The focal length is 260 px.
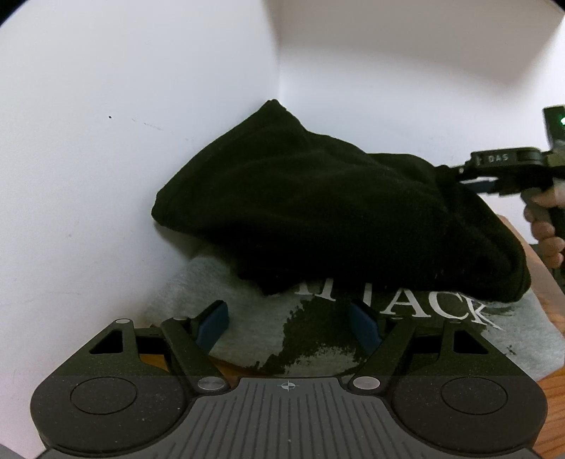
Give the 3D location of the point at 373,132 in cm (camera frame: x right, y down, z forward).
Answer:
(10.9, -14.1, 31.1)

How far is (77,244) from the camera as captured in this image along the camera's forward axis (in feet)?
0.29

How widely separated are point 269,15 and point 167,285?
1.012 feet

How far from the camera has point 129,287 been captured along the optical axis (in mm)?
124

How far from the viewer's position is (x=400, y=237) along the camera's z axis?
5.61 inches

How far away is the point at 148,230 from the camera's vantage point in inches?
5.35

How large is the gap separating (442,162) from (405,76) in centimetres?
12.5

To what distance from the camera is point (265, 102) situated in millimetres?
266

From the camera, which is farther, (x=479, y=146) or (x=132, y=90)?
(x=479, y=146)

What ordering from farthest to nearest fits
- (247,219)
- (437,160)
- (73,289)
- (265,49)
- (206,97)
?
(437,160) > (265,49) > (206,97) > (247,219) > (73,289)

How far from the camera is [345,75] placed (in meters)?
0.28

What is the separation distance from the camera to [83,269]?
0.09 meters

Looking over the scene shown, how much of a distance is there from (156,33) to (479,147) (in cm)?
37.6

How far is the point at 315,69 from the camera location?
0.932 ft

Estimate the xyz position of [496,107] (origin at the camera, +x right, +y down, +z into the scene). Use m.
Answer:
(0.278, -0.178, 0.236)

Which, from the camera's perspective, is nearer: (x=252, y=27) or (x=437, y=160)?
(x=252, y=27)

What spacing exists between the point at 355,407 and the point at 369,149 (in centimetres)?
33.1

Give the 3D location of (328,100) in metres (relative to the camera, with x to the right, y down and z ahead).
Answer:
(0.051, -0.180, 0.303)

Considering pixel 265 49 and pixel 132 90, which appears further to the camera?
pixel 265 49

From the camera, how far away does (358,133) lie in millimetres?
317

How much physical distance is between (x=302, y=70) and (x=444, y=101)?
0.19m

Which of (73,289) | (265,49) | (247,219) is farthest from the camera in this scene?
(265,49)

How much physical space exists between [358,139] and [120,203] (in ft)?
0.97
